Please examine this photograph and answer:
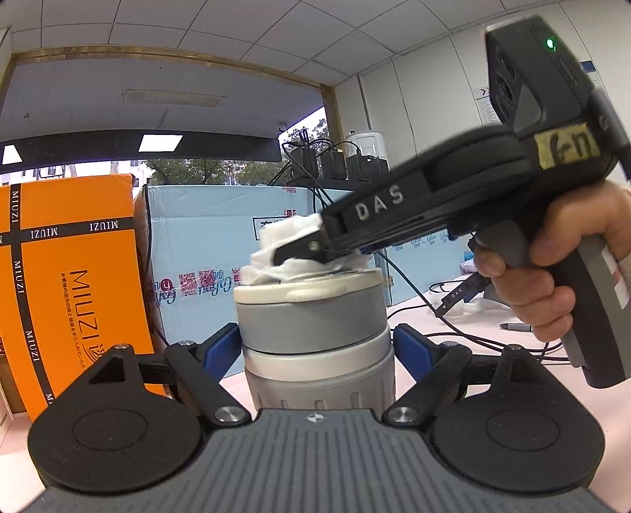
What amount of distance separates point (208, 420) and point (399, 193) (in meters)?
0.08

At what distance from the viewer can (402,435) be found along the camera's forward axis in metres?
0.05

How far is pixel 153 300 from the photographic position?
337mm

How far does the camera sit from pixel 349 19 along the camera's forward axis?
1.80m

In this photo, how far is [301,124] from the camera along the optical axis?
3.83 meters

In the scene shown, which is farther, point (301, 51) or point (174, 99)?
point (174, 99)

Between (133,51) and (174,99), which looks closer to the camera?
(133,51)

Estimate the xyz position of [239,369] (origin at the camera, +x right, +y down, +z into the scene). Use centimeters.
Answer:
(-11.4, 16.5, 41.0)

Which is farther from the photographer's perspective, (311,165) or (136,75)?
(136,75)

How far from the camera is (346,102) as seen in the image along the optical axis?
9.591ft

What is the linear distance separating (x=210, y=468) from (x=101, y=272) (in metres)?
0.32

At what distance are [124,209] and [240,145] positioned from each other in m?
4.07

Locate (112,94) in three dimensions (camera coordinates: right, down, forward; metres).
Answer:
(-2.061, -1.656, 2.101)

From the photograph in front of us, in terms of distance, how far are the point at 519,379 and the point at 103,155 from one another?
13.088 feet

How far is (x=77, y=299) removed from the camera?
250 millimetres

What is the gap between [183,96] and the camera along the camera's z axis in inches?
103.21

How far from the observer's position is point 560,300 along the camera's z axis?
0.10m
